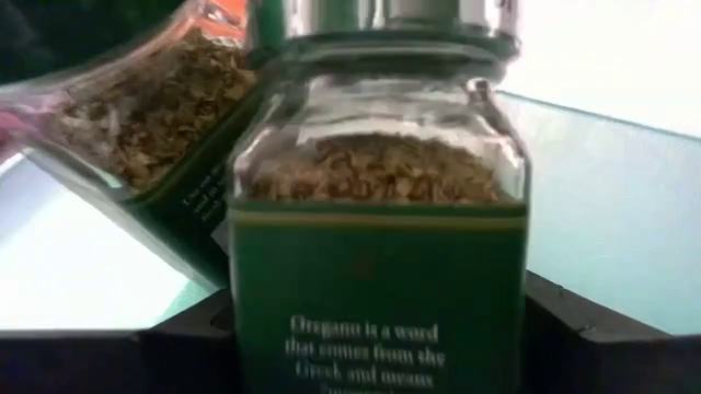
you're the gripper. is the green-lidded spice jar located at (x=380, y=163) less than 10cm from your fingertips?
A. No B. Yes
B
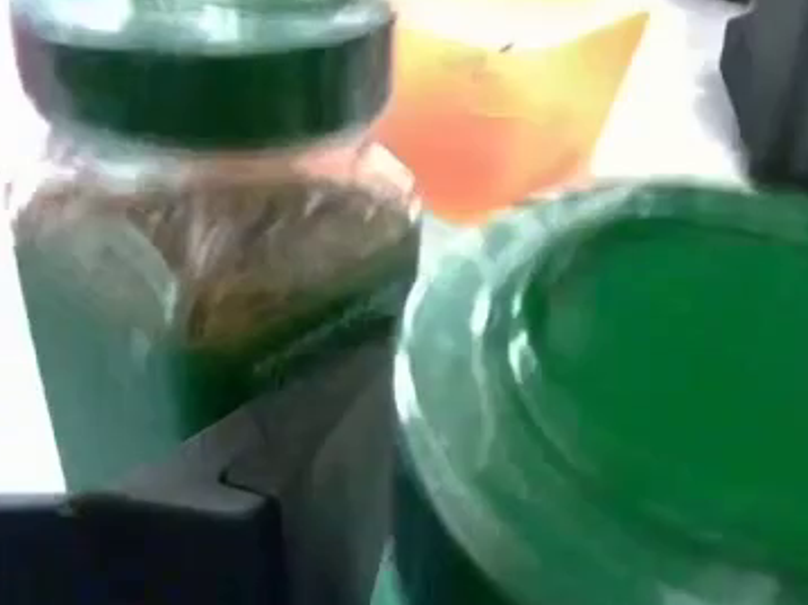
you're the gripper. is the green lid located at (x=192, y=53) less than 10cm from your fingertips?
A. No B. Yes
B
